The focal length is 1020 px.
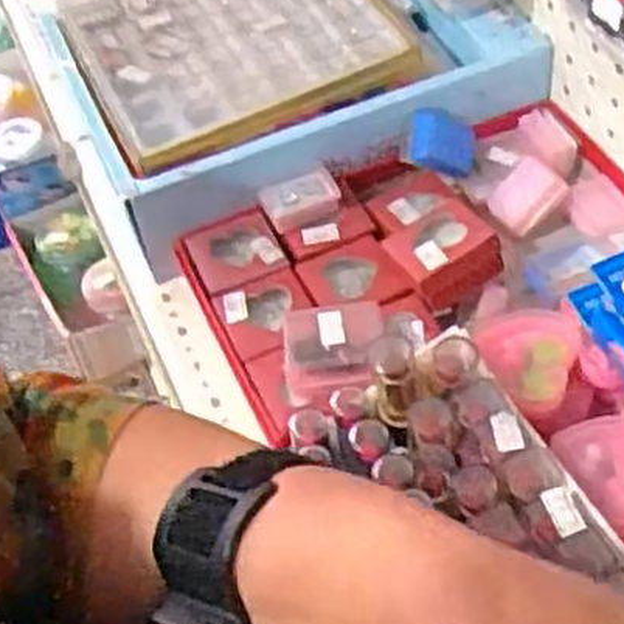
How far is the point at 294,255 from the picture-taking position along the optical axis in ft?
1.988

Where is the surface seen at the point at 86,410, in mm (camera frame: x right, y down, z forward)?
(-80, 35, 369)

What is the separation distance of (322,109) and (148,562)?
1.176ft

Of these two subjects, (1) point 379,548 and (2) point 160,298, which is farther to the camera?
(2) point 160,298

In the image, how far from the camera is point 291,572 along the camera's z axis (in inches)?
11.53

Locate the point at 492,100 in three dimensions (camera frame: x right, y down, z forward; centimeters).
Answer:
(11.3, -13.3, 63.4)

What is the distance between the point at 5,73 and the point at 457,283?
0.747 metres

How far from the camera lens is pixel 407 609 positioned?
24.7 cm

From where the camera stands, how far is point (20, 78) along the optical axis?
3.691 feet

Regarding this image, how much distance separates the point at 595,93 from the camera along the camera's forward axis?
24.08 inches

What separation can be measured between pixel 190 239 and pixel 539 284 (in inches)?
8.15

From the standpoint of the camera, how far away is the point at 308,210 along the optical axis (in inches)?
24.09

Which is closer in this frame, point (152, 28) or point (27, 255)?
point (152, 28)

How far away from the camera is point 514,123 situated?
650mm

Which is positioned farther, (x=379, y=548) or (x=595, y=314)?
(x=595, y=314)

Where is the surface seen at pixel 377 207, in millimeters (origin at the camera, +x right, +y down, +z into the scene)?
(40, -64, 620)

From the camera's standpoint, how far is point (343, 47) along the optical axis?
0.627m

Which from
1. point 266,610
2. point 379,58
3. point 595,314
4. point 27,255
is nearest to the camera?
point 266,610

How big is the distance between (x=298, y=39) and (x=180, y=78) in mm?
77

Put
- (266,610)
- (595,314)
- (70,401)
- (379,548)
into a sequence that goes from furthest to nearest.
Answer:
(595,314) → (70,401) → (266,610) → (379,548)

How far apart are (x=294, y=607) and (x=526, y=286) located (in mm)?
322

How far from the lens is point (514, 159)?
64.1cm

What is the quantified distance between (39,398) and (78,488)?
4.3cm
